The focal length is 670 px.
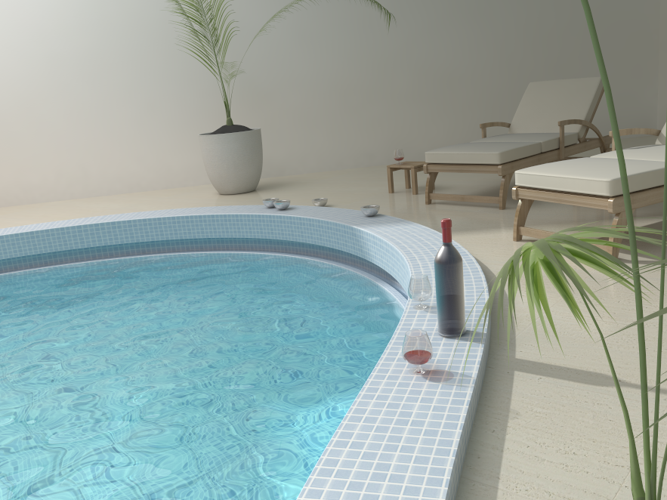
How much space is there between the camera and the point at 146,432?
268cm

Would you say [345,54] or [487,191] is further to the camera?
[345,54]

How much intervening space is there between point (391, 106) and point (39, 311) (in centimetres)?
504

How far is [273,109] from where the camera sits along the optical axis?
8007 mm

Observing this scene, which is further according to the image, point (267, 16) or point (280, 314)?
point (267, 16)

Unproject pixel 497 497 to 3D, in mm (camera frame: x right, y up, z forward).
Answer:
(405, -611, 1644)

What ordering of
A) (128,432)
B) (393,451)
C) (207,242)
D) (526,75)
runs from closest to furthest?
1. (393,451)
2. (128,432)
3. (207,242)
4. (526,75)

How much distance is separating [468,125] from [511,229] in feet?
13.9

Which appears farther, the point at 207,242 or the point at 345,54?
the point at 345,54

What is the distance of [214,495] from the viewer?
2208mm

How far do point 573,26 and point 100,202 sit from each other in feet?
19.7

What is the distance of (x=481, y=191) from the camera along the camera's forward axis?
585 centimetres

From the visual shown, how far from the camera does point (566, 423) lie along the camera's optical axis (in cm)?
195

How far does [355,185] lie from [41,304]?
3.35 meters

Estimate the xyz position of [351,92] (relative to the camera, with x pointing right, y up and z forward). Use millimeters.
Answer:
(217, 1887, 8068)

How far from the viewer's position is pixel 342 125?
8.15 metres

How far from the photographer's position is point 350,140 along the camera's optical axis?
8.20 meters

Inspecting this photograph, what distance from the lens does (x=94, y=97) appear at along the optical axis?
7.73 metres

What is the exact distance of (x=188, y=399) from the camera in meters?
2.94

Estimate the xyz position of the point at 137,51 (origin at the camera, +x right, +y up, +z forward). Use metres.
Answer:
(-2.23, 2.26, 7.67)

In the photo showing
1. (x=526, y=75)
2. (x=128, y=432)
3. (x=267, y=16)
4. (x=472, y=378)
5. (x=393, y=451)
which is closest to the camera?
(x=393, y=451)

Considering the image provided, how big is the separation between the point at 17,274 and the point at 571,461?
198 inches

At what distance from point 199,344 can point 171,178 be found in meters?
4.81
